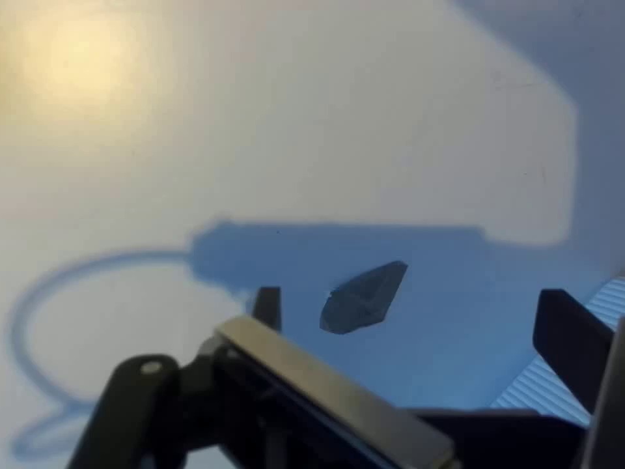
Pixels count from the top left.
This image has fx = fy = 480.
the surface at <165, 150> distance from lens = 28 centimeters
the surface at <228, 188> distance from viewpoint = 29 centimeters
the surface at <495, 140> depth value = 32 centimeters
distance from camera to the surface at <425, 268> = 33 centimeters
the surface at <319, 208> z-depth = 30 centimeters
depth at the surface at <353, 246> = 32 centimeters
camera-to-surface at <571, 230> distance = 35 centimeters
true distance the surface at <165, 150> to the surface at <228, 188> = 4 centimeters
